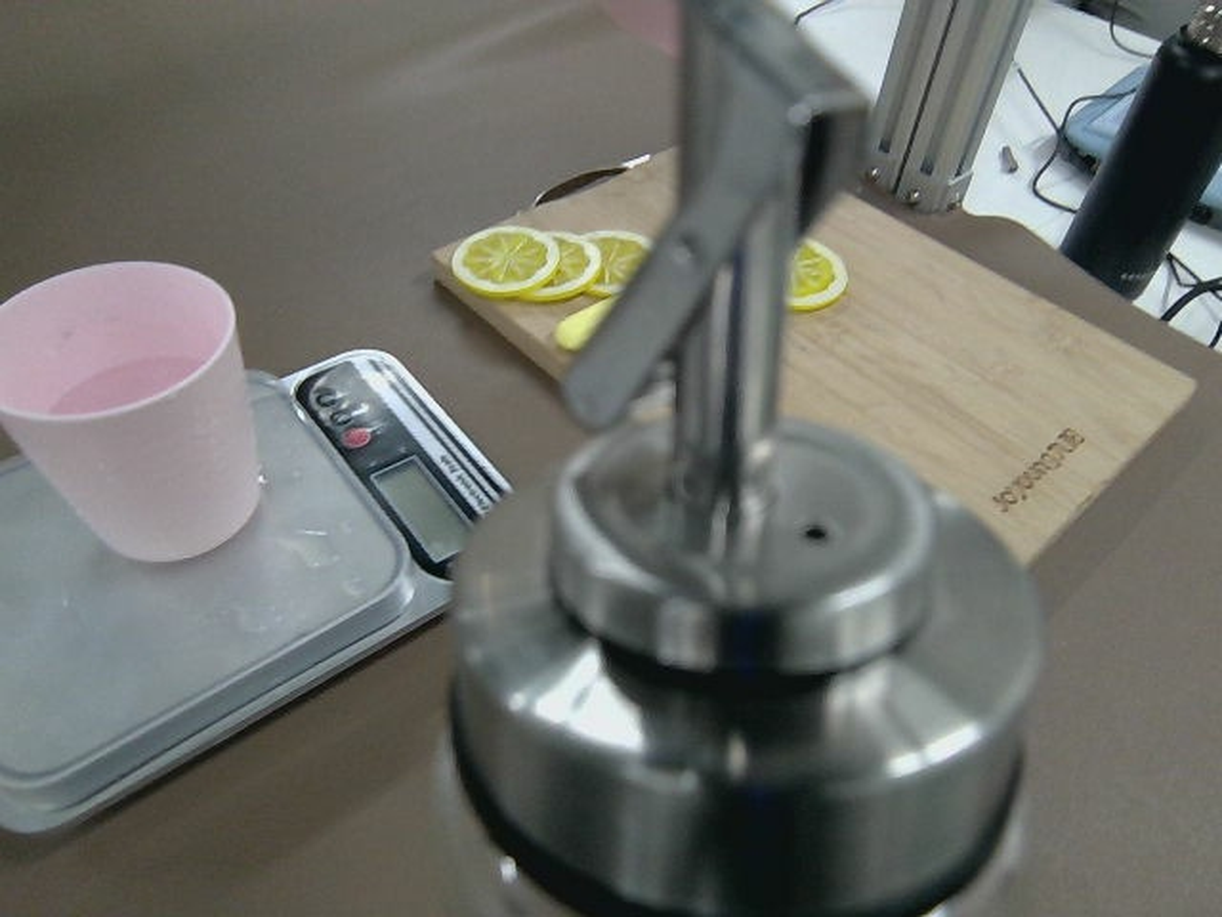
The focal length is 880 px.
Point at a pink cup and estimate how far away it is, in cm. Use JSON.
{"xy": [149, 444], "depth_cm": 26.1}
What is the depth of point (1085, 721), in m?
0.335
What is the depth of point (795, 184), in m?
0.101
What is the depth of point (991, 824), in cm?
12.5
